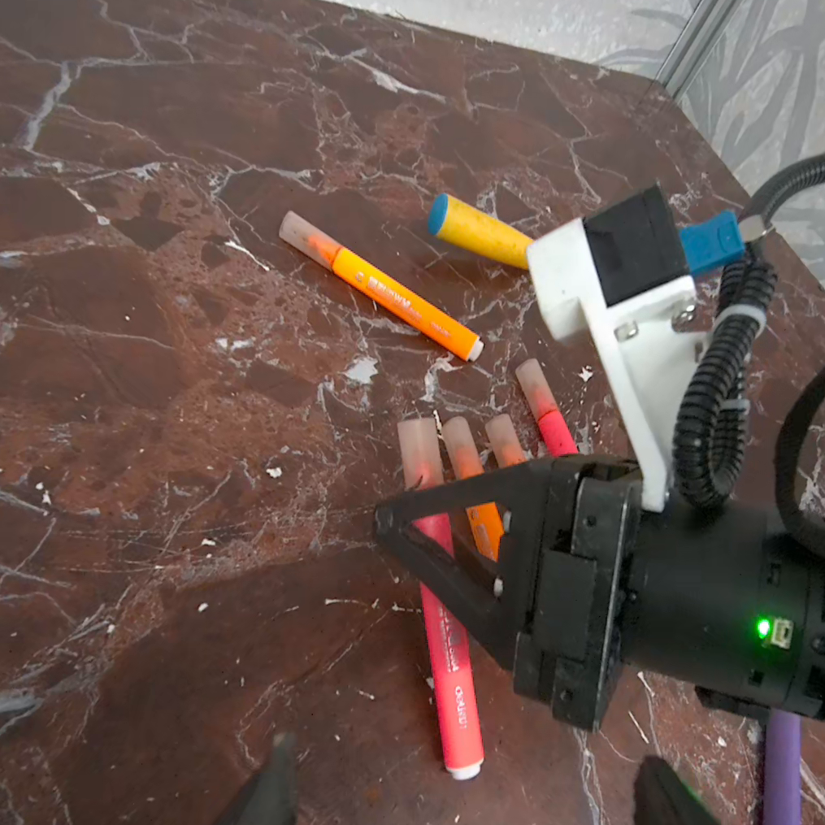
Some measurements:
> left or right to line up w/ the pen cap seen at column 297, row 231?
left
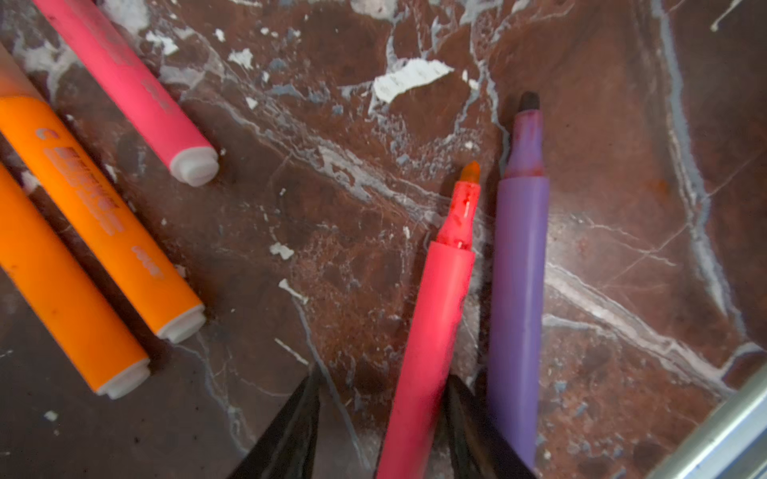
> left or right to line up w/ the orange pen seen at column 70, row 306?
left
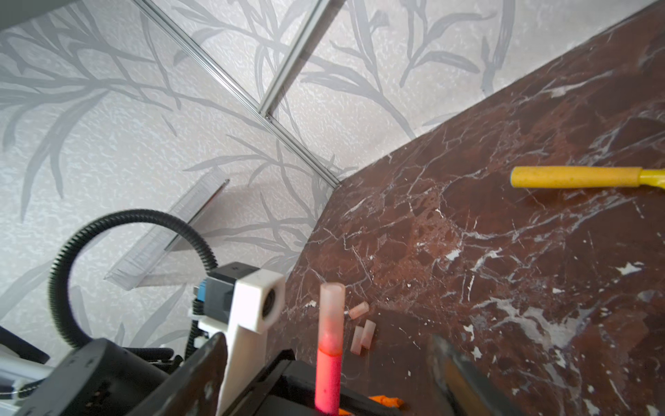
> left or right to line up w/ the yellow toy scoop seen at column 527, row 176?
right
